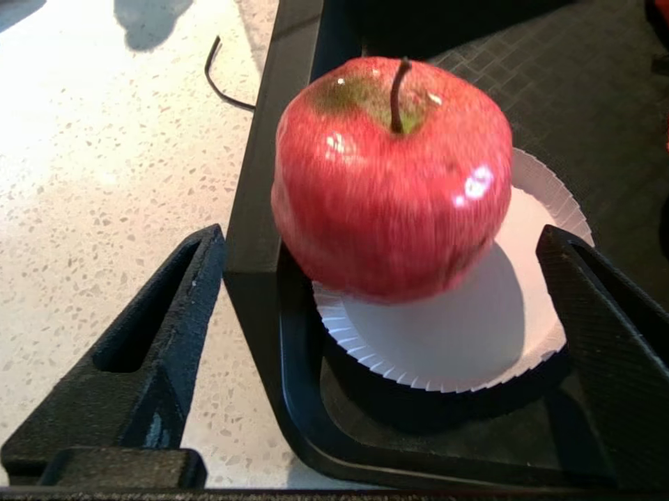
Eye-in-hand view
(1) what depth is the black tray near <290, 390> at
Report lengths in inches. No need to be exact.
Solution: 6 in
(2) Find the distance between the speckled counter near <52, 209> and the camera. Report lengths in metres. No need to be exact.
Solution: 0.24 m
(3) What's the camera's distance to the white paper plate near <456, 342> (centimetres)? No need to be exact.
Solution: 16 cm
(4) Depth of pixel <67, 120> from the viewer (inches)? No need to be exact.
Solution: 10 in
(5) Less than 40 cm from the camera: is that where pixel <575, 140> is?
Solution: Yes
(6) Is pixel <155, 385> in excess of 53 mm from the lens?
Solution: Yes
